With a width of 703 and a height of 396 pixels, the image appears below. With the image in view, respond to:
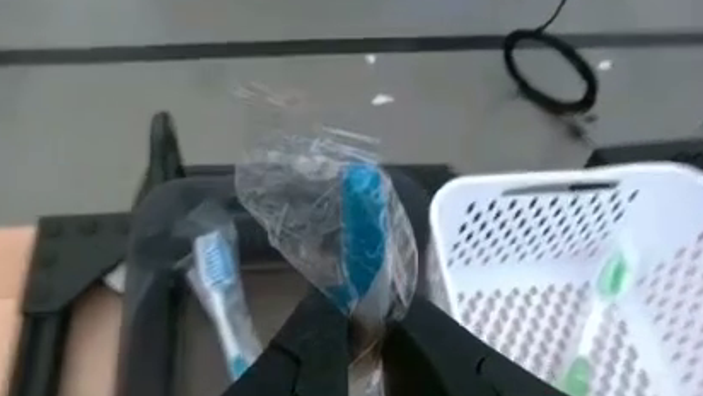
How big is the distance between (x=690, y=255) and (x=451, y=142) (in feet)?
4.16

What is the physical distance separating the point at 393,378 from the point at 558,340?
25.4 centimetres

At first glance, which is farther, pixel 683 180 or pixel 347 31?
pixel 347 31

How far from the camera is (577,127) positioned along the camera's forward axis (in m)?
1.61

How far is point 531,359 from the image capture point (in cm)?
30.7

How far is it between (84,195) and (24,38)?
2.237 feet

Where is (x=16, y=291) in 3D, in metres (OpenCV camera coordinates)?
(-0.194, 0.054, 0.304)

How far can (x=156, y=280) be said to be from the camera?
0.27 metres

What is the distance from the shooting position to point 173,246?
274 mm

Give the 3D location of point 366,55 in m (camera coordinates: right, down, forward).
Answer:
(0.041, -0.440, 1.715)

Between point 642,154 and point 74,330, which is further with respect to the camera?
point 642,154

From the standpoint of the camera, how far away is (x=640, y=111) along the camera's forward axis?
65.59 inches

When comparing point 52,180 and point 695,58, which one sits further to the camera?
point 695,58

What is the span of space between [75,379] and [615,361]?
0.29 meters

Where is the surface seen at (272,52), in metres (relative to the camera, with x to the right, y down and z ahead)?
(-0.249, -0.453, 1.704)

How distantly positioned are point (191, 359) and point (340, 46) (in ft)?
5.10

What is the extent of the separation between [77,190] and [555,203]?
1342 mm

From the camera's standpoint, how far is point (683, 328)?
293 millimetres

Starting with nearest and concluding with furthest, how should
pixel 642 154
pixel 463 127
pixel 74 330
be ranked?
pixel 74 330, pixel 642 154, pixel 463 127

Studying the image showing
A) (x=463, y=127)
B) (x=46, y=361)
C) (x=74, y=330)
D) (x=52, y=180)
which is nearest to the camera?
(x=46, y=361)

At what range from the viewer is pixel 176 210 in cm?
26.6

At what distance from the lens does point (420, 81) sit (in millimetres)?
1665

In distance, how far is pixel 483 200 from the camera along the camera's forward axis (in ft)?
0.91
